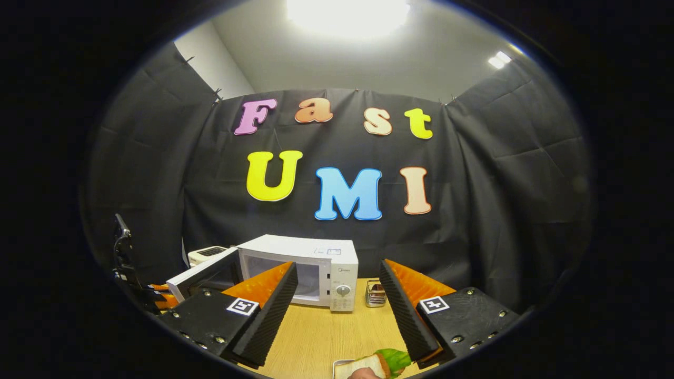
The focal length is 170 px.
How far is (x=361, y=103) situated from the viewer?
3.088 feet

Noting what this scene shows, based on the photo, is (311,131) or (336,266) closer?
(336,266)

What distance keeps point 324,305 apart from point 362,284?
0.883ft

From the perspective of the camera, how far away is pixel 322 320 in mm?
380

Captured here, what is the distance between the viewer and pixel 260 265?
49.3 centimetres

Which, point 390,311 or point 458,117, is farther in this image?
point 458,117

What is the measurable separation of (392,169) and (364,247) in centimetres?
49.9

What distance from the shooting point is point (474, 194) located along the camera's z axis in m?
0.743

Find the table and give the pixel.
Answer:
(326, 331)

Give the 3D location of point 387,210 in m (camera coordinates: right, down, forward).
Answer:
(0.251, 0.103, 0.849)

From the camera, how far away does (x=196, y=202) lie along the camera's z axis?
79.1 centimetres

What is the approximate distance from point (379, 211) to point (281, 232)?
52.1cm

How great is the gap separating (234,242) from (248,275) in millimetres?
427

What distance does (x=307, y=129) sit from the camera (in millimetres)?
896

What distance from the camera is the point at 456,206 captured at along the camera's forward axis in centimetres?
81.9

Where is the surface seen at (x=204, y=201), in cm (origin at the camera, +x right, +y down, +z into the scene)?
(-83.3, 6.0, 79.9)

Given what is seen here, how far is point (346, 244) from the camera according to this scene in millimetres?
672
